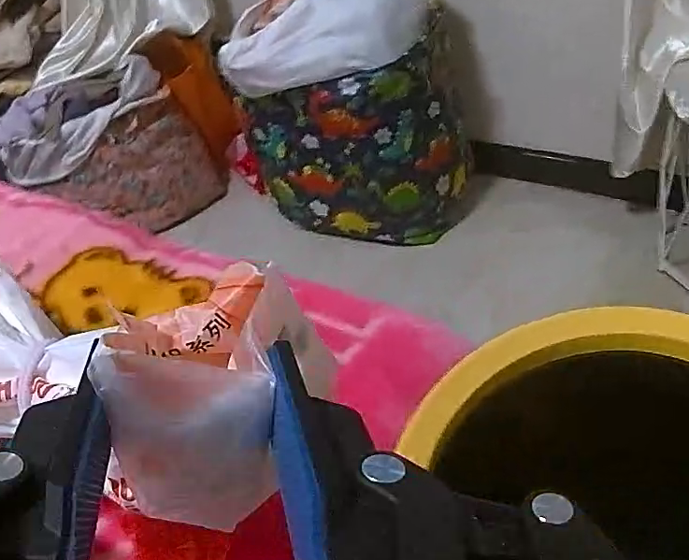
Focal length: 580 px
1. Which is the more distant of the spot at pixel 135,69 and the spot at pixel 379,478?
the spot at pixel 135,69
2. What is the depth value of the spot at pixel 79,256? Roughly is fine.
46 centimeters
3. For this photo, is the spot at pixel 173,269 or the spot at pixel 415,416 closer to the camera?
the spot at pixel 415,416
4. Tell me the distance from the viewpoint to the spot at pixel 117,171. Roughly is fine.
133 centimeters
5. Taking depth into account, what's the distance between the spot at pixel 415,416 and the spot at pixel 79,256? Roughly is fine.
33 centimeters
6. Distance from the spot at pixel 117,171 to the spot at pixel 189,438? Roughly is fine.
137 centimeters
